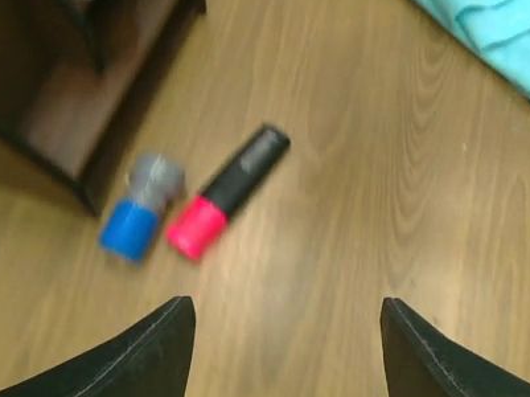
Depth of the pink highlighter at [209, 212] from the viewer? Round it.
13 inches.
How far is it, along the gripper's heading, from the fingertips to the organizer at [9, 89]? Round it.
6 inches.
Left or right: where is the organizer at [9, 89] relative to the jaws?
Left.
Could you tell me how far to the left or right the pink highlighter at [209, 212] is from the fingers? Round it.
Left: 2 inches.
